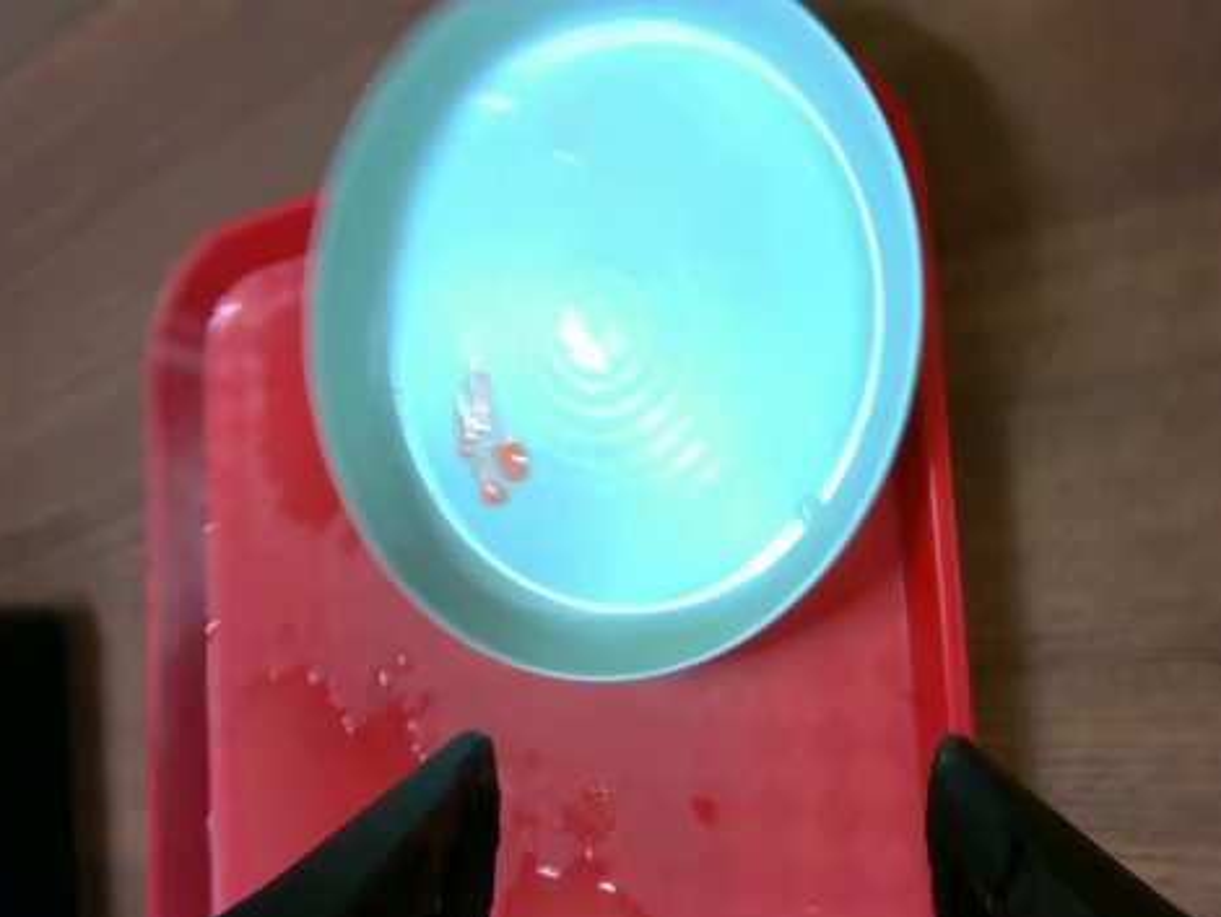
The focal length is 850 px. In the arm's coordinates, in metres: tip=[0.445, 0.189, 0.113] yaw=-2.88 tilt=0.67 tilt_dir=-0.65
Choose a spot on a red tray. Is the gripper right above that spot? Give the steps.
Red tray: at (710, 783)
Where the gripper would land: (920, 657)
Error right in the image ≈ -0.057 m
Error up in the image ≈ -0.038 m
Image right, in the arm's axes = (cos(yaw), sin(yaw)) = (cos(-2.88), sin(-2.88)) = (-0.966, -0.259)
Image up, in the arm's axes = (-sin(yaw), cos(yaw)) = (0.259, -0.966)
Move = error right × image right + error up × image up = -0.057 × (-0.966, -0.259) + (-0.038) × (0.259, -0.966) = (0.045, 0.051) m
Goal = tip + move = (0.445, 0.189) + (0.045, 0.051) = (0.490, 0.240) m
Distance to move = √(0.045² + 0.051²) = 0.068 m
Lined up (within 0.02 m)? 0.068 ≥ 0.02, so no
